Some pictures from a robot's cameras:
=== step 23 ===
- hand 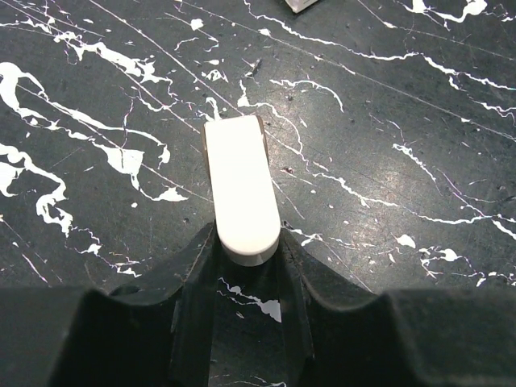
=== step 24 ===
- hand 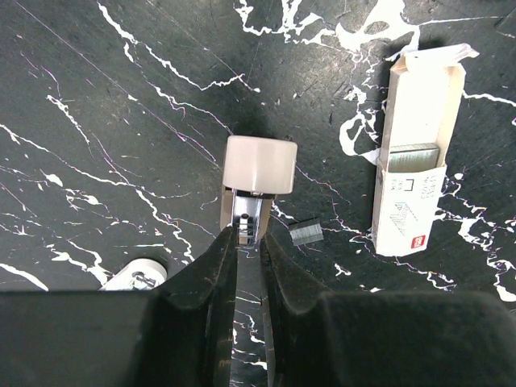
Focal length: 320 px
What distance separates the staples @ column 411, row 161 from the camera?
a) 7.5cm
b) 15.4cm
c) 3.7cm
b) 15.4cm
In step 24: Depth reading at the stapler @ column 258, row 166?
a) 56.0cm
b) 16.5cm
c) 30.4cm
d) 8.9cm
d) 8.9cm
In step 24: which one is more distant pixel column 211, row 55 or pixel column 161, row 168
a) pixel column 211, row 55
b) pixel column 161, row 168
b) pixel column 161, row 168
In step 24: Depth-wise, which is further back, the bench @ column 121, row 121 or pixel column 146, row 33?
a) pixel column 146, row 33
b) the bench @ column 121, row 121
b) the bench @ column 121, row 121
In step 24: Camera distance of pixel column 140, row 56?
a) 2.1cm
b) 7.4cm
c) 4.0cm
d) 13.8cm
d) 13.8cm
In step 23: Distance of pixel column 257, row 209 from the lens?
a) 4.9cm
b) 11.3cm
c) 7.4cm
b) 11.3cm
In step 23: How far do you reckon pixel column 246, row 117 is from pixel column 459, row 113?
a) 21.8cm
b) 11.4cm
b) 11.4cm
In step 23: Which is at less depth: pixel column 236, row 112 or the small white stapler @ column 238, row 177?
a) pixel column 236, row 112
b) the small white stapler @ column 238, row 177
b) the small white stapler @ column 238, row 177
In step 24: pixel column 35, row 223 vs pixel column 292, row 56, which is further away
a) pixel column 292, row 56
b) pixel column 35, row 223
b) pixel column 35, row 223
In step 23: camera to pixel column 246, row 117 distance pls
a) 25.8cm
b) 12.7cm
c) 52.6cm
b) 12.7cm
